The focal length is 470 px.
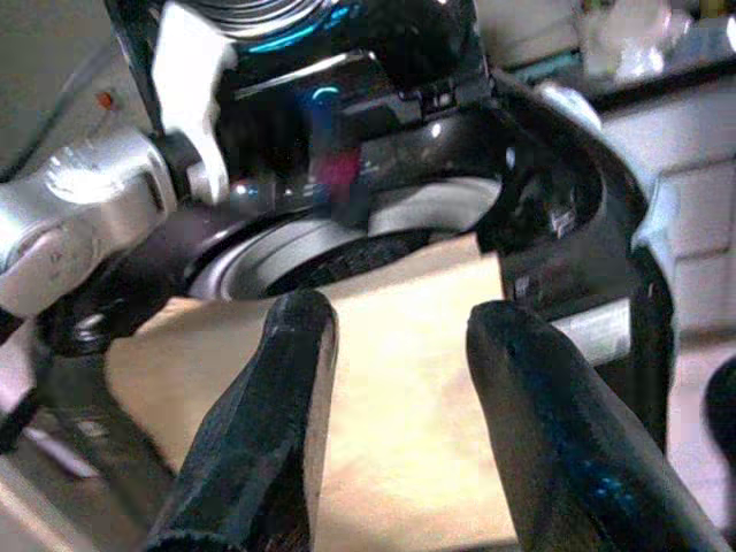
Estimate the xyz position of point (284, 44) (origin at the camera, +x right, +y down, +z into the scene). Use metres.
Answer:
(-0.111, -0.308, 0.621)

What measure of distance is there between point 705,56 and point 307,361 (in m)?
1.148

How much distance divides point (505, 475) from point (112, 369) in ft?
1.364

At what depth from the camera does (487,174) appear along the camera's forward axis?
2.012 feet

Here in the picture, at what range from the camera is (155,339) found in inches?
16.05

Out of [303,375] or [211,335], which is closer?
[303,375]

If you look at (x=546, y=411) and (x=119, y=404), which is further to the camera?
(x=119, y=404)

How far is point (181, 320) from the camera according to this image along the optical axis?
432 mm

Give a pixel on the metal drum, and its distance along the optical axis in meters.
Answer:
[345, 247], 0.824 meters

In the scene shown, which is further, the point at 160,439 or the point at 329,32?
the point at 329,32

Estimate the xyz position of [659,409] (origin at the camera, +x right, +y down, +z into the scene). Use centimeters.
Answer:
(27.4, 12.9, 42.9)

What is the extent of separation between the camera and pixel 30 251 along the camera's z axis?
24.8 cm

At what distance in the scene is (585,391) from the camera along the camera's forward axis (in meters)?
0.066

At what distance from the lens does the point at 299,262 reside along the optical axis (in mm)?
809

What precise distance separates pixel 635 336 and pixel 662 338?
33mm

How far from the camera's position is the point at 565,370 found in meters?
0.070

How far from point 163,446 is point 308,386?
443 mm

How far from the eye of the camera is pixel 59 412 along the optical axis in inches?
18.16
